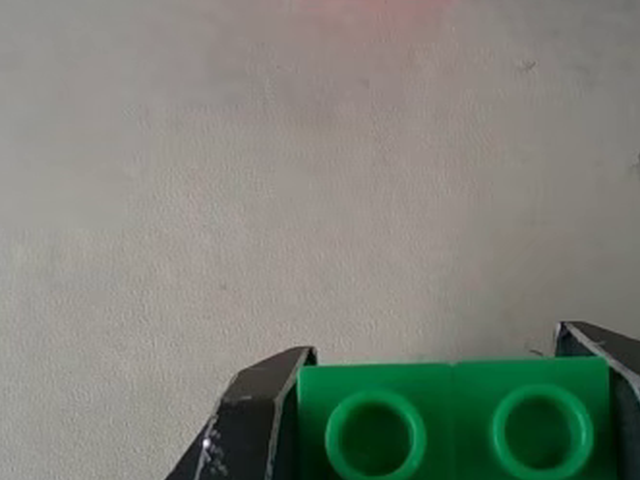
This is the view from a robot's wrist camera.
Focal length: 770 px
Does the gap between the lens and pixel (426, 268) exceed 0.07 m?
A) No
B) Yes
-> B
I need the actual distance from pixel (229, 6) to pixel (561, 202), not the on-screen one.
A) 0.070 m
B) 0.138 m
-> A
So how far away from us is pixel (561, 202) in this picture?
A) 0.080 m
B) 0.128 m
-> B
